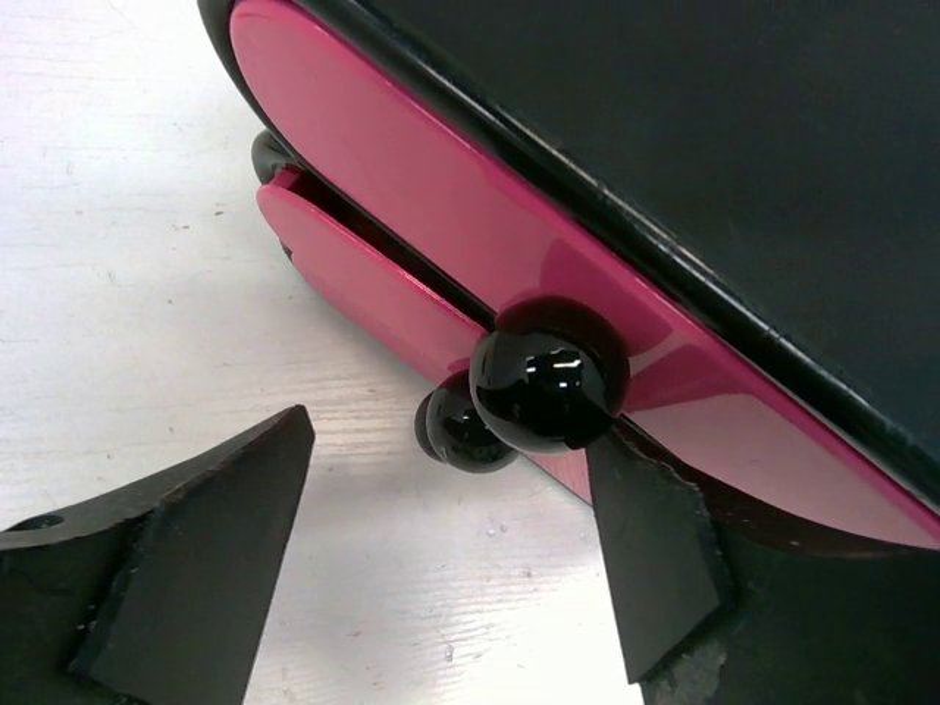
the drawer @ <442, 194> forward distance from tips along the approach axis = 0.011 m.
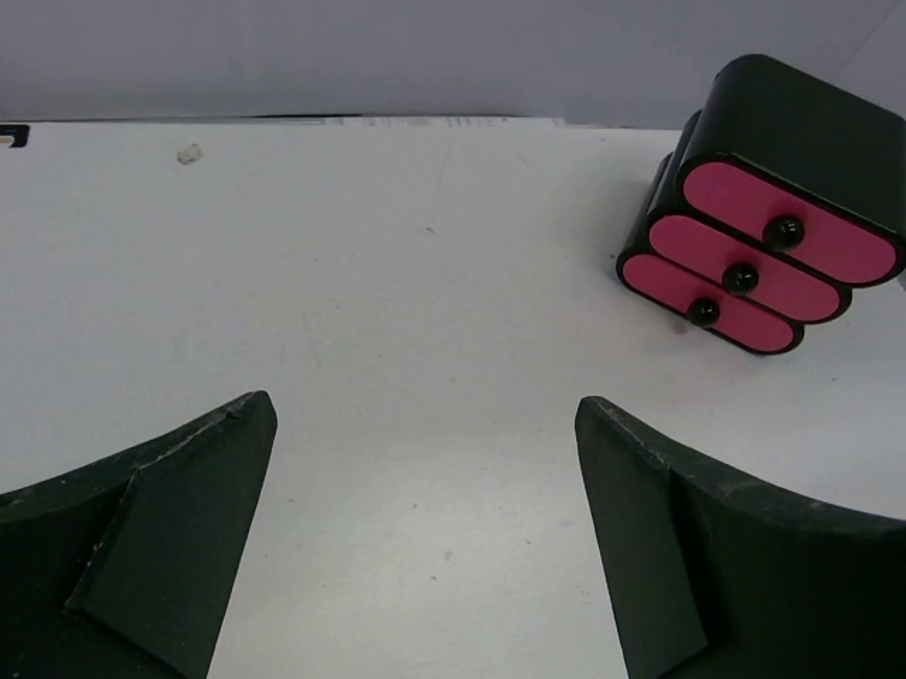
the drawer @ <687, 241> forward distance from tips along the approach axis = 0.319 m.
